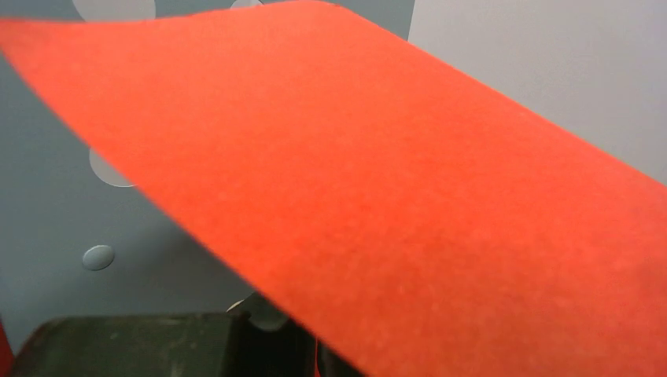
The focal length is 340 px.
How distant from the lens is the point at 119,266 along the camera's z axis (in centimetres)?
11.2

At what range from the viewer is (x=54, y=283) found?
3.89 inches

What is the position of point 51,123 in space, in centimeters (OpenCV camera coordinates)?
(-7.5, -1.8, 8.7)

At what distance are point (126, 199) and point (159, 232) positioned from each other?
0.057 feet

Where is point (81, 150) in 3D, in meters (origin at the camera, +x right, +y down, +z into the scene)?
(-0.072, -0.011, 0.094)

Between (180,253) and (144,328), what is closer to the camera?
(144,328)

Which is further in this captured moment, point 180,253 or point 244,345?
point 180,253

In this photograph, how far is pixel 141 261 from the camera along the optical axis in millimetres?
118

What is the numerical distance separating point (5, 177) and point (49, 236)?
19mm

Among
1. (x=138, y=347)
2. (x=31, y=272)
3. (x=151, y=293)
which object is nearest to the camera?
(x=138, y=347)

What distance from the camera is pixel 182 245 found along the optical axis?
127mm

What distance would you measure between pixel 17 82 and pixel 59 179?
0.026 meters

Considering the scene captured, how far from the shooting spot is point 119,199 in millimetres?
106

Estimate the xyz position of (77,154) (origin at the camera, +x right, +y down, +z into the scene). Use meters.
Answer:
(-0.073, -0.010, 0.093)

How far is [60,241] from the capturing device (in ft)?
0.317

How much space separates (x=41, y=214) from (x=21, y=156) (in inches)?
0.65

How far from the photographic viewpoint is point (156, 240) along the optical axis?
11.9 cm

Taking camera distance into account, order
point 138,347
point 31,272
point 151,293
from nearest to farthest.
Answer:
point 138,347, point 31,272, point 151,293

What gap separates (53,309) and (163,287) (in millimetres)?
33

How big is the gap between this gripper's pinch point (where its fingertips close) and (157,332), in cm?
11.7

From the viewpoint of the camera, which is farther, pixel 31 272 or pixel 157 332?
pixel 31 272

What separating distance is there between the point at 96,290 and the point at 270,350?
3.79 inches

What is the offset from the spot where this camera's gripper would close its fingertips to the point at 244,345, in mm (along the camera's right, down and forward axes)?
(-3, -7, -110)

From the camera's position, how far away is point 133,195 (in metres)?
0.108

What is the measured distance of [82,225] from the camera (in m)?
0.100
